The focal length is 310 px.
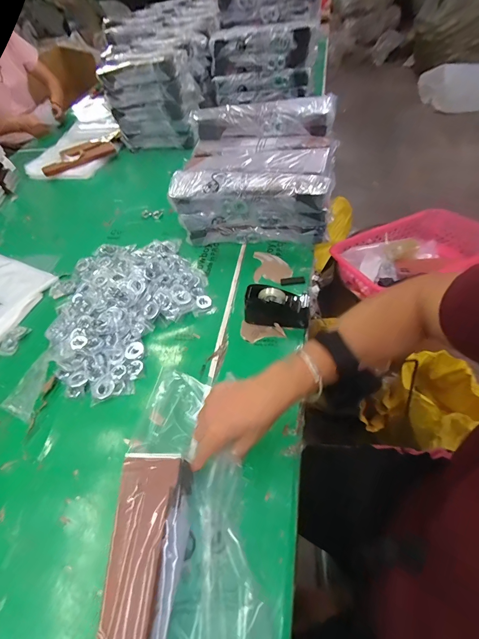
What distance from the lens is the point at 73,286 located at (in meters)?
0.686

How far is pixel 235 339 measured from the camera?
558 mm

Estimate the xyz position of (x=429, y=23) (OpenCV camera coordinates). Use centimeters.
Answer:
(116.8, -181.4, 189.9)

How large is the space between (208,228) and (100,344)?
1.072ft

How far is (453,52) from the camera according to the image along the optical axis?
186.3cm

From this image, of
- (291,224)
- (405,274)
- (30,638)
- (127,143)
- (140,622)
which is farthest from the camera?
(127,143)

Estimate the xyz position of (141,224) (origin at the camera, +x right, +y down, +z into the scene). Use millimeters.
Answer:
(-256, -248, 806)

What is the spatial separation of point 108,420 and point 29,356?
0.225m

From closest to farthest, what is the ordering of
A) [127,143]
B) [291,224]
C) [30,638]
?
1. [30,638]
2. [291,224]
3. [127,143]

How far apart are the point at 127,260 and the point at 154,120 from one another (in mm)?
548

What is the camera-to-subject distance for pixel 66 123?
1.222 metres

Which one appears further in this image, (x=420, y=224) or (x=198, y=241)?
(x=420, y=224)

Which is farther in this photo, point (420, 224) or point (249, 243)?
point (420, 224)

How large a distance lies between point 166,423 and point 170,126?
90.2cm

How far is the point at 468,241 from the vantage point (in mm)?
768

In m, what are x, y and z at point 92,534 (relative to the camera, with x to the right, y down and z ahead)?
(-0.194, 0.284, 0.409)

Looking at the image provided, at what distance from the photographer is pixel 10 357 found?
0.597m

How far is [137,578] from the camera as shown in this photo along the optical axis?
34.3 centimetres

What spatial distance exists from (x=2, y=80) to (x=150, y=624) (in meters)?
1.720

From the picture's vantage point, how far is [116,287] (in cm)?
61.2

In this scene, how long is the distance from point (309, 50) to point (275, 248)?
647 mm

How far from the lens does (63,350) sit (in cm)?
55.8
